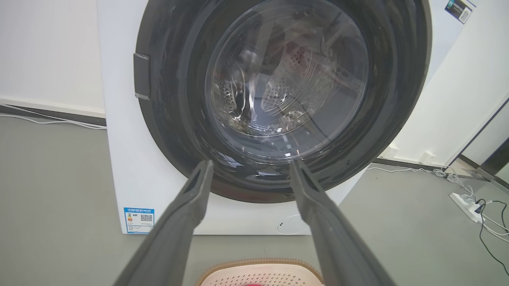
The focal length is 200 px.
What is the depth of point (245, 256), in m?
0.607
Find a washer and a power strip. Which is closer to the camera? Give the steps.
Washer: at (253, 84), depth ≈ 38.6 cm
Power strip: at (469, 207), depth ≈ 128.7 cm
Comparison: 38.6 < 128.7
Closer to the camera: washer
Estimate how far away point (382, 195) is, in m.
1.164
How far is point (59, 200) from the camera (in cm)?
59.8
